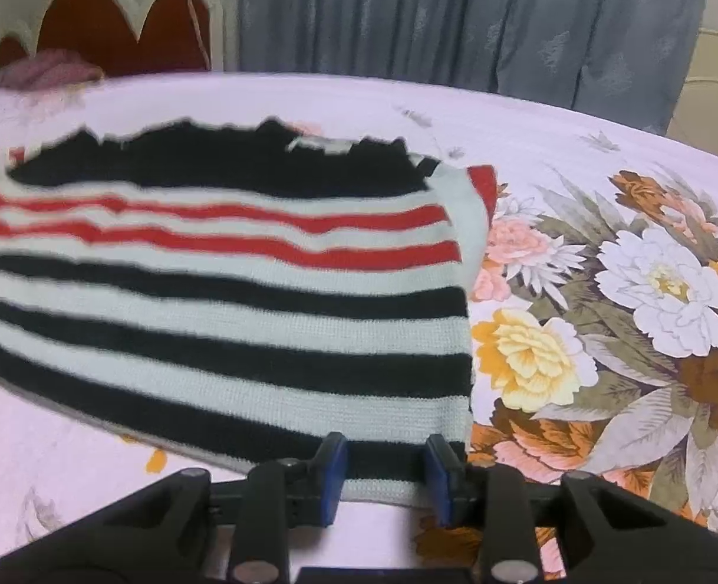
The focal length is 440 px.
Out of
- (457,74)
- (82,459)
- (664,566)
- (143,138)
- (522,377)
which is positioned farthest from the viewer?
(457,74)

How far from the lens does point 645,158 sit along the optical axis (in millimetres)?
436

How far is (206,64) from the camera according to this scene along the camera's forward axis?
148.1cm

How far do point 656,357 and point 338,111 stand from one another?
1.195 ft

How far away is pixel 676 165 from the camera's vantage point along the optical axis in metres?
0.439

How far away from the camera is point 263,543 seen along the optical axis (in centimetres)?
6.2

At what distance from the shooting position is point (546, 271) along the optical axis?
0.246 m

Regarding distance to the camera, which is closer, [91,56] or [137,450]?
[137,450]

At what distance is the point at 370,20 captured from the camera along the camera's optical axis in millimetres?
1309

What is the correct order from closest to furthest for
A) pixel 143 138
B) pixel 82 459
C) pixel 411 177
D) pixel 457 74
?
pixel 82 459
pixel 411 177
pixel 143 138
pixel 457 74

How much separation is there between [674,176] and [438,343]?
1.426 feet

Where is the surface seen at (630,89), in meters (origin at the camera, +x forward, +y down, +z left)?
(1.157, -0.716, -0.876)

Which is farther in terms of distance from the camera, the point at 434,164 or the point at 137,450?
the point at 434,164

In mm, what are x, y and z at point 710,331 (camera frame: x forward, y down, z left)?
(216, 17, -224)

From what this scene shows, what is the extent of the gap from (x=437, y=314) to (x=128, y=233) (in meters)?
0.187

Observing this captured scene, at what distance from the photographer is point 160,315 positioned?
0.640 ft

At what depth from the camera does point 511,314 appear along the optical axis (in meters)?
0.215

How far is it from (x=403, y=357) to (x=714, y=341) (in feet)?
0.677

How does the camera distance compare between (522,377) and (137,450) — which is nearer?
(137,450)

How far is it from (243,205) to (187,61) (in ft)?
5.259

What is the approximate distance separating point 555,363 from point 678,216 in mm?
274

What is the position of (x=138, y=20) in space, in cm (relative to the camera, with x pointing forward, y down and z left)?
(136.1, -111.5, 89.5)

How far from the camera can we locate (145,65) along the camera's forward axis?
147.8 cm
